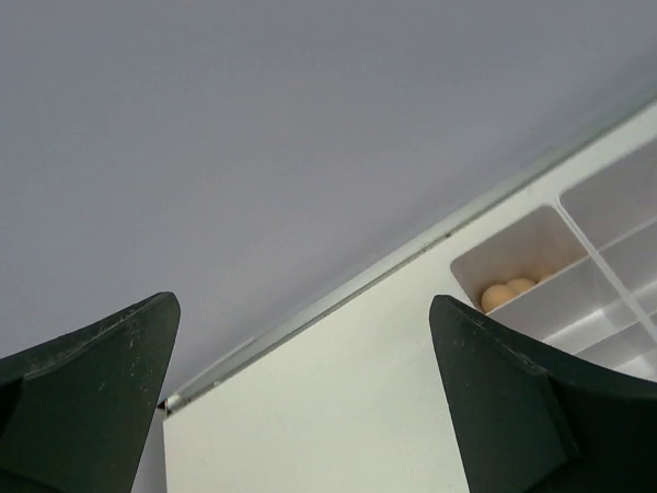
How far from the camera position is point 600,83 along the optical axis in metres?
0.47

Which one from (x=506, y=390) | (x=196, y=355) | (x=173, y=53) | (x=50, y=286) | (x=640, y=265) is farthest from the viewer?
(x=196, y=355)

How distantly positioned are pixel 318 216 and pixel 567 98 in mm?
303

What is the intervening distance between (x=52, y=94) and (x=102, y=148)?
5.3 cm

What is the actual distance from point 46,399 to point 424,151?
436 millimetres

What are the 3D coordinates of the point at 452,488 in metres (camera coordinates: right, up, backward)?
(0.117, -0.227, -0.398)

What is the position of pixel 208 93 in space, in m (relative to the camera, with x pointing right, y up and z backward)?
(-0.096, 0.122, -0.341)

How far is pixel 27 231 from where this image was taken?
37.8 cm

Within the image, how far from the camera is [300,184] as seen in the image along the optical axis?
1.449 ft

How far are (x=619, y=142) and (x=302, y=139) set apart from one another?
0.35 meters

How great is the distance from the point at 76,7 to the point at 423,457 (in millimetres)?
473

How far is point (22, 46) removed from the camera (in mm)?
279

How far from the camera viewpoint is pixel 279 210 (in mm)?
459

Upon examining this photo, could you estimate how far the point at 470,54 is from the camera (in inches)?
15.45

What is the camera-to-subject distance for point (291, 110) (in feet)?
1.23

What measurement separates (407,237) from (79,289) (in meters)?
0.39

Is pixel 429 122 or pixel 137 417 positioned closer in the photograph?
pixel 137 417

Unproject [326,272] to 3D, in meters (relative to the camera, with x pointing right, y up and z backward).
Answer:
(-0.002, -0.034, -0.565)

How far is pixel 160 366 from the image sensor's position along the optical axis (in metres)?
0.13

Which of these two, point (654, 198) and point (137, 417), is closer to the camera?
point (137, 417)

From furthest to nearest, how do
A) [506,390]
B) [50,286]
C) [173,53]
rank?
[50,286] → [173,53] → [506,390]

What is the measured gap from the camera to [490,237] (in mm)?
354
